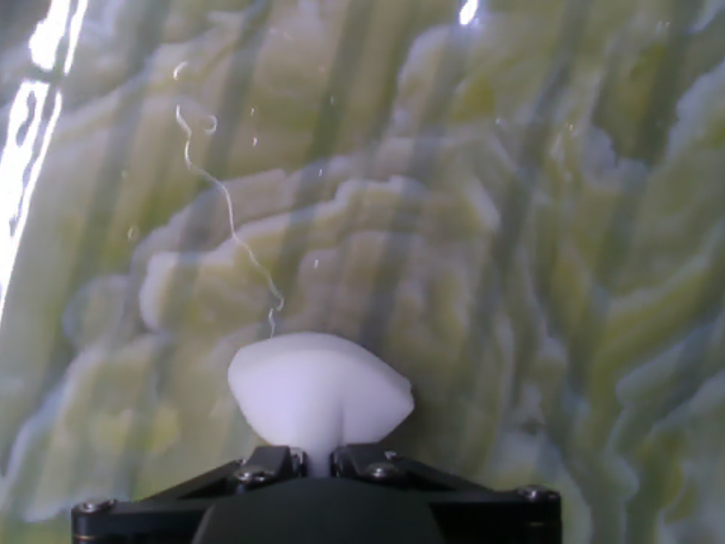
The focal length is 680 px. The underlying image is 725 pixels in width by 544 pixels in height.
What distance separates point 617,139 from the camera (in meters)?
0.268

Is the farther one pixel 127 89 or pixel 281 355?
pixel 127 89

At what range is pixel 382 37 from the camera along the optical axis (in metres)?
0.269

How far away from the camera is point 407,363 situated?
0.273m

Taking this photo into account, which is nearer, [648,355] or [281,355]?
[281,355]

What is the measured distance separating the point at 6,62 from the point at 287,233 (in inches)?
5.34

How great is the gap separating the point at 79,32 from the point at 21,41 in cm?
2.4

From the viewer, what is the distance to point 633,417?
27.1 cm

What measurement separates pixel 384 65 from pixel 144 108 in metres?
0.098

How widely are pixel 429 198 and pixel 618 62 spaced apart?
0.288 feet

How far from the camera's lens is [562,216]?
0.884 feet

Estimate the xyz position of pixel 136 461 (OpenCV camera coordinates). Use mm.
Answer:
(-93, 78, 277)

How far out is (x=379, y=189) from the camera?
0.890ft

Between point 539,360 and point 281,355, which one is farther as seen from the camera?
point 539,360

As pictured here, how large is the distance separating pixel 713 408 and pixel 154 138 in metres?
0.243

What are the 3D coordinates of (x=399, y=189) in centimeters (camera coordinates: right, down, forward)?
(1.5, -3.3, 27.1)

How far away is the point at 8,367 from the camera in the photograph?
10.94 inches

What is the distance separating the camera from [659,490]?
0.271 metres

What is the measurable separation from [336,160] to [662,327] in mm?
142

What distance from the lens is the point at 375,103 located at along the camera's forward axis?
0.270 m

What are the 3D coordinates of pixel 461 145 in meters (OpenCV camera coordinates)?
(0.039, -0.050, 0.270)
